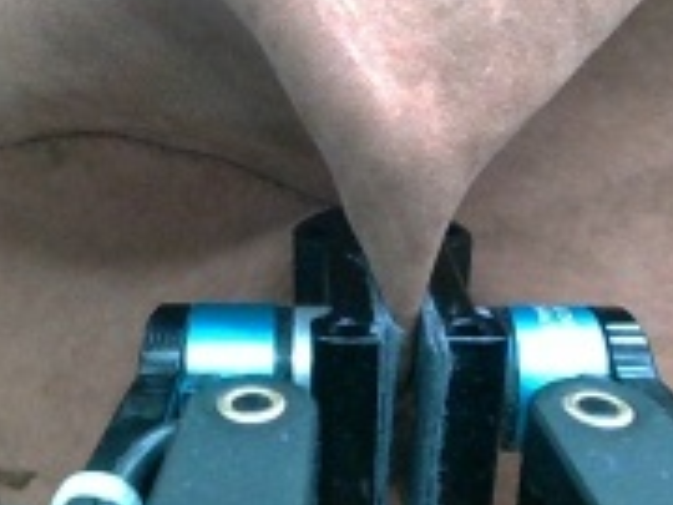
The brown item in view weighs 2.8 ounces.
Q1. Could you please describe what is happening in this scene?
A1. A black robotic gripper with shiny blue parts is pinching a fold of soft brown material between its two jaws. The material tapers to a point where it is held, and more of the same brown colour fills the background.

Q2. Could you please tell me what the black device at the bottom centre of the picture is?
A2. A two-jaw robotic gripper

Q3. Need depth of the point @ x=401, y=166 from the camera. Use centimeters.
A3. 8.7

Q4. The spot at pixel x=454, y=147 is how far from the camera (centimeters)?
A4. 9.0

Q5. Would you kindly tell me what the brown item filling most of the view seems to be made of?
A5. Soft, flexible fabric or leather-like material

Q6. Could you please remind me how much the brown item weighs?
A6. 2.8 ounces

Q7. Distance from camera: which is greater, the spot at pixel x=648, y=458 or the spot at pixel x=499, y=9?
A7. spot at pixel x=499, y=9

